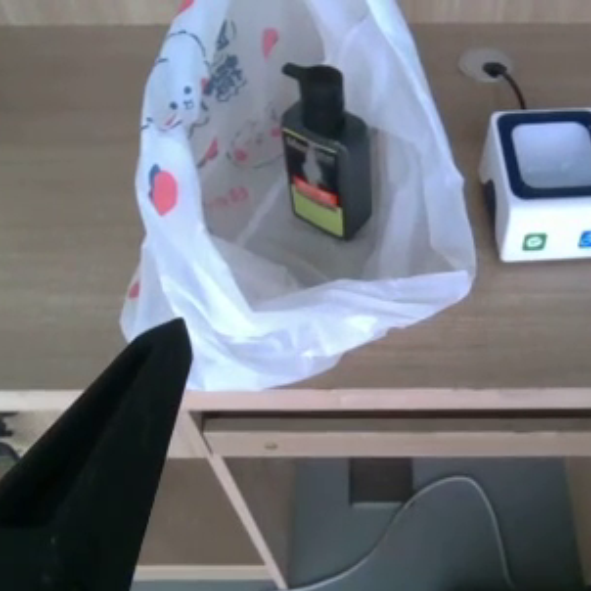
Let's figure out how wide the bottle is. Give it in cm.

around 6.4 cm

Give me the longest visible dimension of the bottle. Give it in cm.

around 13.4 cm

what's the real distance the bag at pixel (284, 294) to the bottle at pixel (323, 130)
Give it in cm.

around 13.9 cm

